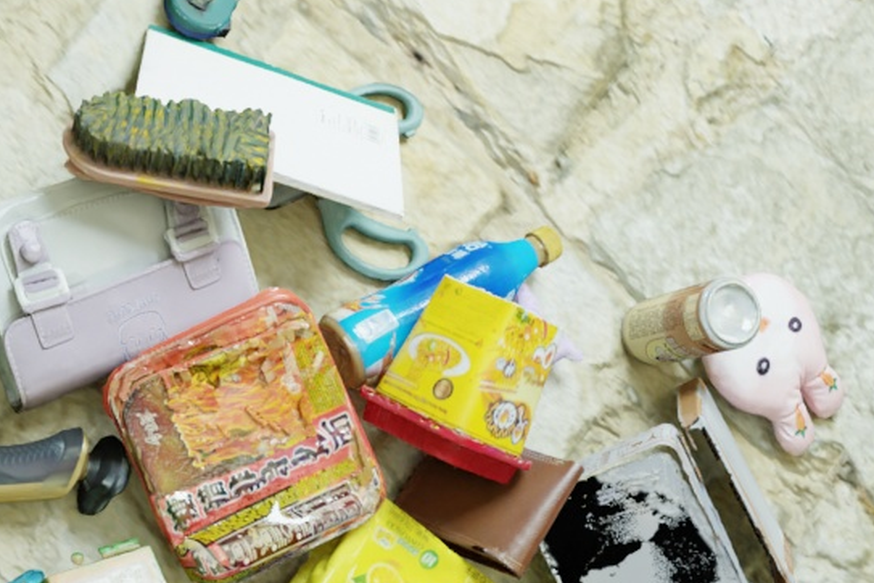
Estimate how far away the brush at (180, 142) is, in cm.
100.9
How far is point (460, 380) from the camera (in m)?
1.043
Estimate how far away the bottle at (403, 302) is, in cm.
116.8
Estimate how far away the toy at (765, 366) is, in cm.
127.4
